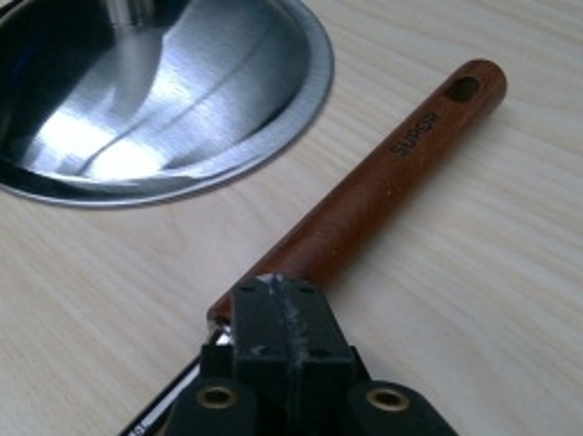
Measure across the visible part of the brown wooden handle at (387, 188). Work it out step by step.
Actual size ≈ 1.5 cm
Edges: (363, 163), (402, 203)
Size in pixels = √((402 − 363)² + (203 − 163)²) = 56 px
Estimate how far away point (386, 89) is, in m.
0.178
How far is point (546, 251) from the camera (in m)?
0.137
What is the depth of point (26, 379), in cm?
12.4
